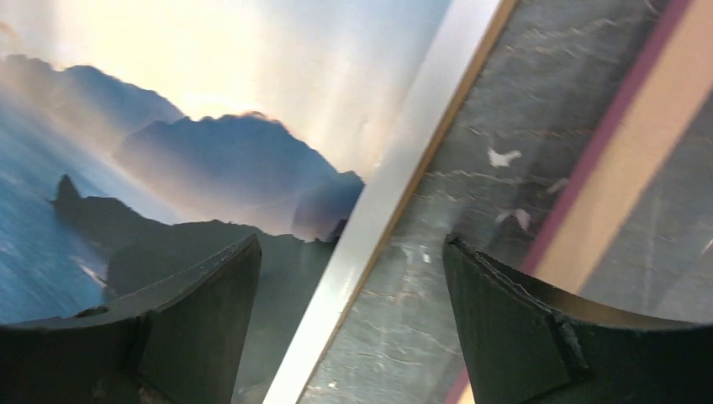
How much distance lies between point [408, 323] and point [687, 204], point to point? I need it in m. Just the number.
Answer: 0.114
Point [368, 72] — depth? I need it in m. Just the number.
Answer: 0.147
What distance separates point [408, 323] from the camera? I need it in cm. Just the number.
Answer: 16.8
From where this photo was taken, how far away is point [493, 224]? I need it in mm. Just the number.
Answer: 145
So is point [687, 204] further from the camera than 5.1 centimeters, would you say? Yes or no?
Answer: yes
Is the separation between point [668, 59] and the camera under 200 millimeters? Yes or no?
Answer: yes
